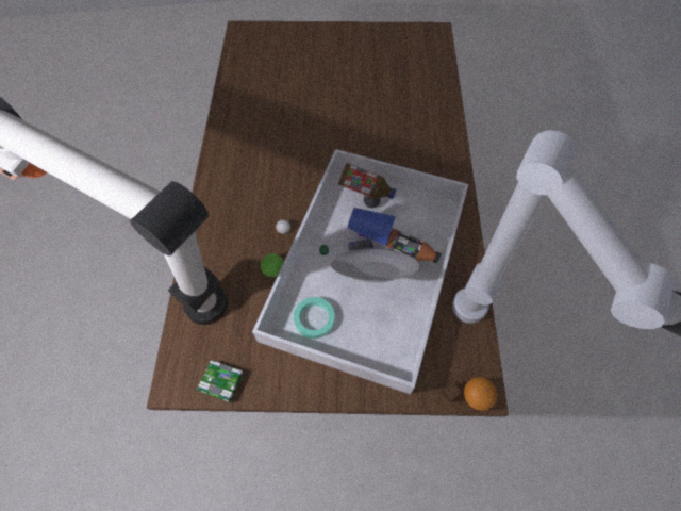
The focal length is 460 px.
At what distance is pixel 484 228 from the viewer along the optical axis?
8.004ft

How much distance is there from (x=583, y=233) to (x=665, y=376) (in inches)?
72.56

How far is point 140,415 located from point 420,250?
150.1cm

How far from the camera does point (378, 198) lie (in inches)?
52.52

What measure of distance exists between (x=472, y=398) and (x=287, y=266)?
1.820 feet

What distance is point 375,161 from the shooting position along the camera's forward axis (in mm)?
1359

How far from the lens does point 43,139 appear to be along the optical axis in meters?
0.840

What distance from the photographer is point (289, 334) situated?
118.3 centimetres

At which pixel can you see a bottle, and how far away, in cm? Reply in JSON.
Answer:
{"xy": [412, 246], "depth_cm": 121.7}

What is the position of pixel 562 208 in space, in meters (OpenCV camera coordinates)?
(0.335, -0.072, 0.701)

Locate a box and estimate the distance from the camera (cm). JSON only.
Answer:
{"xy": [220, 381], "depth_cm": 110.2}

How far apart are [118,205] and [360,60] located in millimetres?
1189

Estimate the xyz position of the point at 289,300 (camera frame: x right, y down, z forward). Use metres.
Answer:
(-0.134, 0.120, 1.228)

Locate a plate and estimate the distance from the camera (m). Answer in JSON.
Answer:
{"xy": [375, 265], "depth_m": 1.205}

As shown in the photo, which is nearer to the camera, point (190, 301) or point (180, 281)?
point (180, 281)

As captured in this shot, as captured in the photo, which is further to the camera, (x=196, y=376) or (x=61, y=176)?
(x=196, y=376)

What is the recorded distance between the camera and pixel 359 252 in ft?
4.107

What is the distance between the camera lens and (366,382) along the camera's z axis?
1.128 m

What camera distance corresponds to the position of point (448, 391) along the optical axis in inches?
42.77

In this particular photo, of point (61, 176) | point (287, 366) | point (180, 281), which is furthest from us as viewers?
point (287, 366)
